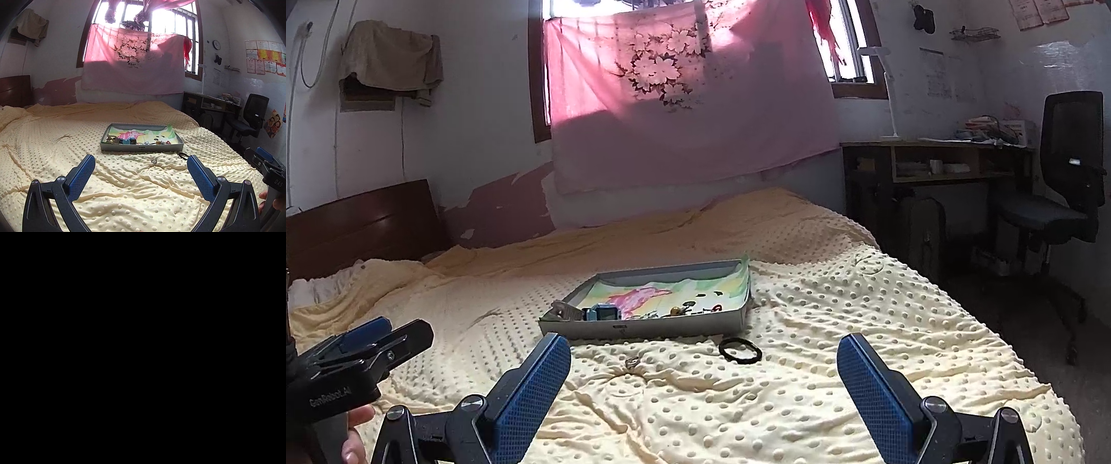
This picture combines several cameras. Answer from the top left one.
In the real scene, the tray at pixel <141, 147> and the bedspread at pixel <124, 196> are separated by 209 mm, point to point.
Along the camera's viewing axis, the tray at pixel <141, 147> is 408 mm out.
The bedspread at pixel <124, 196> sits 223 mm from the camera.
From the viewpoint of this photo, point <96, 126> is 600 mm away.
